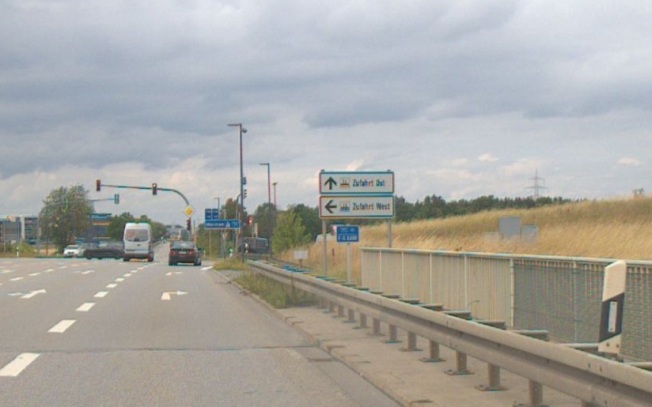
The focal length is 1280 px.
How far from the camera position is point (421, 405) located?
11187 millimetres

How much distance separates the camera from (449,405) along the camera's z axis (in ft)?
36.4

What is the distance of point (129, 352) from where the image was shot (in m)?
17.2

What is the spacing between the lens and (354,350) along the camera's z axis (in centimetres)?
1664

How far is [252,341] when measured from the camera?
753 inches

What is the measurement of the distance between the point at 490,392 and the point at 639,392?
13.9ft

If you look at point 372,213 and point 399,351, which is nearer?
point 399,351

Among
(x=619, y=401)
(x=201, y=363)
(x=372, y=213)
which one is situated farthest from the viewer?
(x=372, y=213)

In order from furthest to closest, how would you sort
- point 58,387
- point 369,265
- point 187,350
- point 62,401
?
point 369,265, point 187,350, point 58,387, point 62,401

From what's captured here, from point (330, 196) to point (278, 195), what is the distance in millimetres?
1178

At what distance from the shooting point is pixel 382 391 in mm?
12785

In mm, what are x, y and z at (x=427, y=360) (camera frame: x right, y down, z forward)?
(1155, 1718, 14780)

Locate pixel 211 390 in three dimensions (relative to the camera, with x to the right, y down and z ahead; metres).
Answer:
(-1.15, 1.81, 12.84)

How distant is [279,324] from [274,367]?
765 cm

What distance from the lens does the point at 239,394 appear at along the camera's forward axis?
12503 mm

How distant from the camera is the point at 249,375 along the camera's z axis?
1439 centimetres

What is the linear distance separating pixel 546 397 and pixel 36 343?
9703mm

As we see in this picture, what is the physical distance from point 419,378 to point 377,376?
55 centimetres

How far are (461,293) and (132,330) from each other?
250 inches

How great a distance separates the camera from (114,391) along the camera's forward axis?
1252 centimetres

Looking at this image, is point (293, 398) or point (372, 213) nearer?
point (293, 398)

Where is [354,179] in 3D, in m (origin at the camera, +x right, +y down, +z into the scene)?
(0.64, -0.54, 29.31)

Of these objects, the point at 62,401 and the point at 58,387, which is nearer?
the point at 62,401
